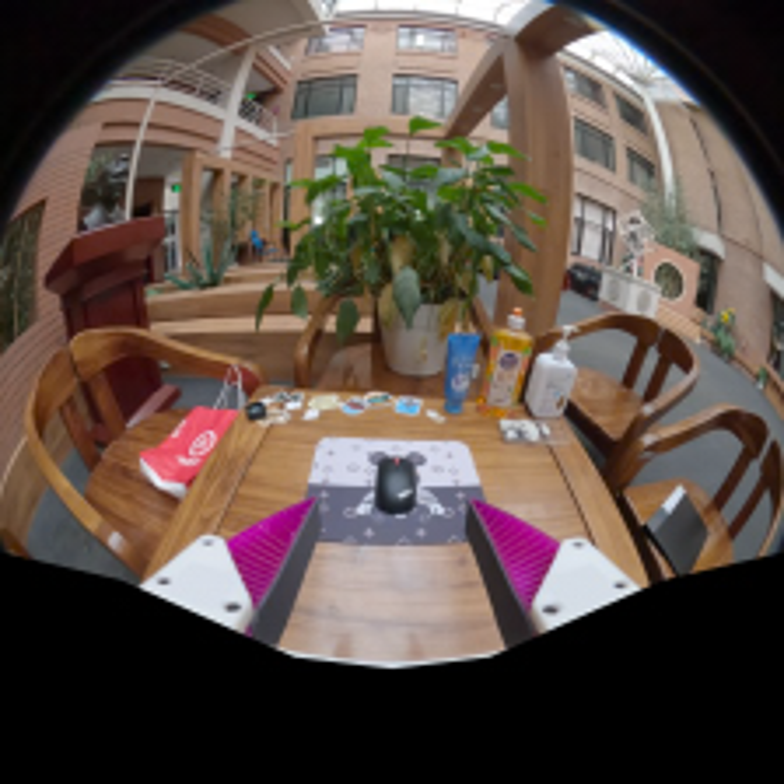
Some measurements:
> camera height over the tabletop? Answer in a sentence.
The lens's height over the tabletop is 33.7 cm.
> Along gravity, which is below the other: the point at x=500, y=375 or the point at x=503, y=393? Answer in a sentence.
Of the point at x=500, y=375 and the point at x=503, y=393, the point at x=503, y=393 is lower.
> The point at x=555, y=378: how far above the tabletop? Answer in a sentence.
Measured up from the tabletop, the point at x=555, y=378 is at 9.9 cm.
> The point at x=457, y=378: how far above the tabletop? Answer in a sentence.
Relative to the tabletop, the height of the point at x=457, y=378 is 7.6 cm.
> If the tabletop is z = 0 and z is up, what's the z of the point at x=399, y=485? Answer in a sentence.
The point at x=399, y=485 is 2.9 cm above the tabletop.
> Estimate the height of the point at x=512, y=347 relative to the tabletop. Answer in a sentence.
The point at x=512, y=347 is 15.2 cm above the tabletop.
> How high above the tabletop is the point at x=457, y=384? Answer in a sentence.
Relative to the tabletop, the height of the point at x=457, y=384 is 6.4 cm.
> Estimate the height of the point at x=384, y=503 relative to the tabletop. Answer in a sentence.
Relative to the tabletop, the height of the point at x=384, y=503 is 1.5 cm.
